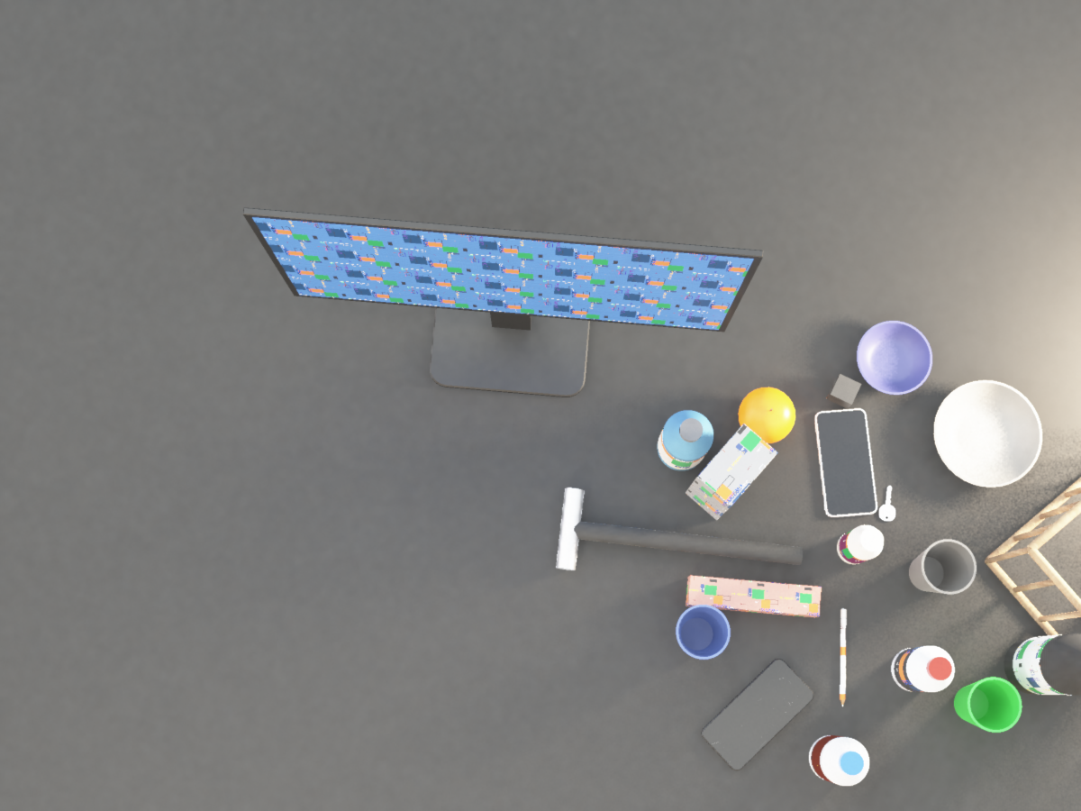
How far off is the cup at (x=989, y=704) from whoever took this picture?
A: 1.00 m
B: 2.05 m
B
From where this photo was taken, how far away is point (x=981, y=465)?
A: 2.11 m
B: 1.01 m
A
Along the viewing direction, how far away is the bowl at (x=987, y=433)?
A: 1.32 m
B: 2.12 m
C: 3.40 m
B
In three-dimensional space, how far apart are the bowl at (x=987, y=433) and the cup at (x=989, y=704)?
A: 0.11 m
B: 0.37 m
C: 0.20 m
B
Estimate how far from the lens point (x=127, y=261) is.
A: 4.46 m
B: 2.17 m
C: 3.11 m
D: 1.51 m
B
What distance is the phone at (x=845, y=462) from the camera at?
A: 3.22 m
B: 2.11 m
B
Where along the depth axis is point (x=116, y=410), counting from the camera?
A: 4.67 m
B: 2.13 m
B
